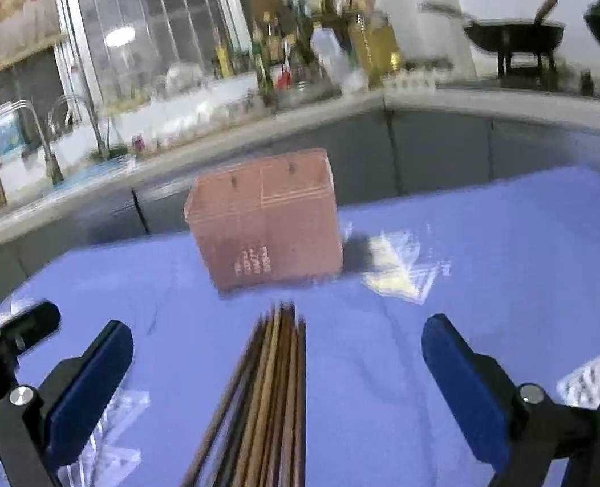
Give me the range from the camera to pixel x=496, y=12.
around 957 millimetres
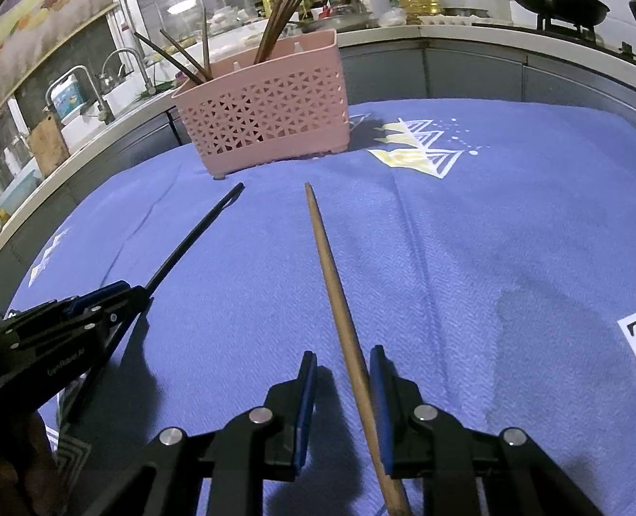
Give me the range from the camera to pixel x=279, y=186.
around 243 millimetres
